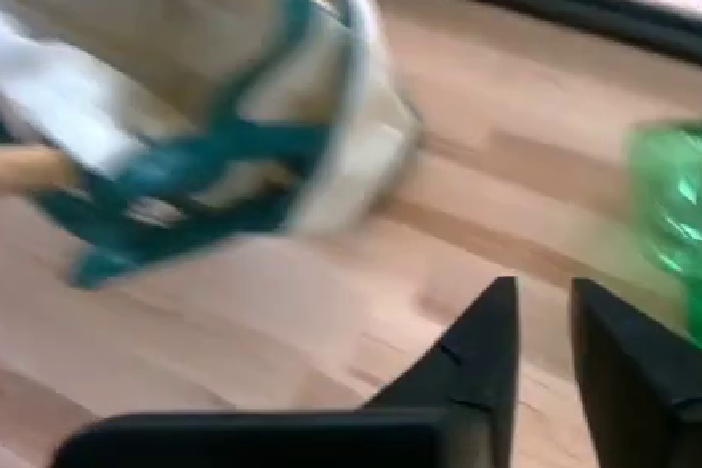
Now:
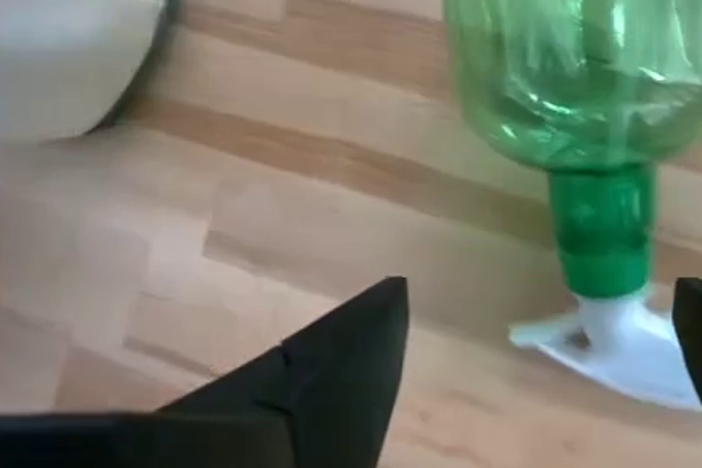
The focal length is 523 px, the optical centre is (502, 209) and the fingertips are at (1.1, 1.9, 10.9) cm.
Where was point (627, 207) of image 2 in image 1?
out of view
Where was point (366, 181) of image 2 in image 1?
[539, 270]
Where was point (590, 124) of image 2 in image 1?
out of view
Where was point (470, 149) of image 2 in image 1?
[618, 255]
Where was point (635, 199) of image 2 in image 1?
out of view
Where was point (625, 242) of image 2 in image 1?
out of view
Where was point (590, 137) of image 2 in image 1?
out of view
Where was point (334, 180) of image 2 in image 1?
[517, 266]
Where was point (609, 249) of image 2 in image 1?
out of view
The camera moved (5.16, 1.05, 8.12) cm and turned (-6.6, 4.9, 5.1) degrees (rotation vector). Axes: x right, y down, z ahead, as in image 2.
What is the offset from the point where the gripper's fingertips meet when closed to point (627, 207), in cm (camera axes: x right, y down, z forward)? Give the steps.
Match in image 1: out of view, so can't triangulate
Estimated depth ≈ 16.3 cm
Right of the camera = (x − centre x) × depth ÷ focal length = (627 − 502) × 16.3 ÷ 523 = 3.9 cm
Down from the camera = (y − centre y) × depth ÷ focal length = (207 − 209) × 16.3 ÷ 523 = -0.1 cm
From the fingertips = (right, down, depth) − fingertips = (3.9, -0.1, 16.3) − (1.1, 1.9, 10.9) = (2.8, -2.0, 5.4) cm
Between the fingers? no
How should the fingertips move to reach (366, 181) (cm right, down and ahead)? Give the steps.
Match in image 1: (539, 270)
Lens distortion: small
Corrected for the turn = (539, 270) rotated by (6.6, -4.9, -5.1) degrees = (497, 208)
Shift in x = 497 − 366 = 131 px
Pixels from centre = 497 − 502 = -5 px
Depth = (focal length × move right − pixels from centre × move ahead) ÷ shift = (523 × 5.16 − (-5) × 8.12) ÷ 131 = (2698.68 − (-40.6)) ÷ 131 = 2739.28 ÷ 131 = 20.9 cm
Right of the camera = (x − centre x) × depth ÷ focal length = (366 − 502) × 20.9 ÷ 523 = -5.4 cm
Down from the camera = (y − centre y) × depth ÷ focal length = (181 − 209) × 20.9 ÷ 523 = -1.1 cm
From the fingertips = (right, down, depth) − fingertips = (-5.4, -1.1, 20.9) − (1.1, 1.9, 10.9) = (-6.5, -3.0, 10.0) cm
Between the fingers? no
